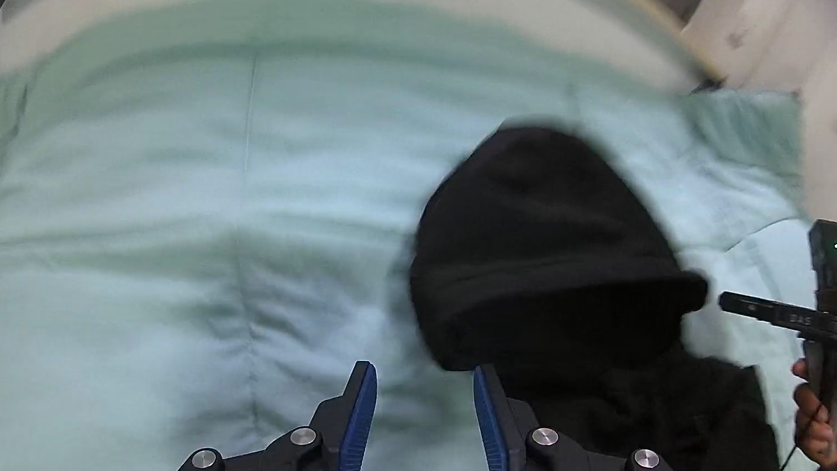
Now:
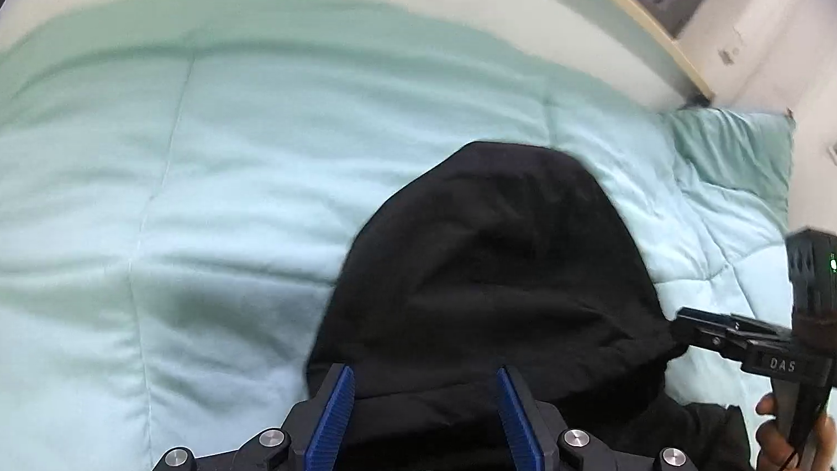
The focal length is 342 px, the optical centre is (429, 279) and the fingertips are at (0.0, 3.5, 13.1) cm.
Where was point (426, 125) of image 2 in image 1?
[467, 111]
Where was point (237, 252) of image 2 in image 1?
[329, 212]
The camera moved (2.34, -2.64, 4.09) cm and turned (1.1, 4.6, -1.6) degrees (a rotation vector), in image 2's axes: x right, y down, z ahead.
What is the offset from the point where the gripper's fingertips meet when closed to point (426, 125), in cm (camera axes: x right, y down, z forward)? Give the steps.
Same point in image 1: (467, 111)
Lens distortion: too large to triangulate
Depth ≈ 28.0 cm
Right of the camera ≈ -0.2 cm
Down from the camera ≈ -13.6 cm
Offset = (right, down, depth) − fingertips = (-0.2, -13.6, 28.0) − (0.0, 3.5, 13.1) = (-0.2, -17.1, 14.9) cm
If I closed now, would that point be between the fingertips? no
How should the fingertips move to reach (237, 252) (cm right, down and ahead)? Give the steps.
Same point in image 1: (329, 212)
Lens distortion: too large to triangulate
Depth ≈ 16.8 cm
Right of the camera ≈ -10.7 cm
Down from the camera ≈ -1.5 cm
Offset = (right, down, depth) − fingertips = (-10.7, -1.5, 16.8) − (0.0, 3.5, 13.1) = (-10.7, -5.0, 3.7) cm
If I closed now, would that point be between the fingertips? no
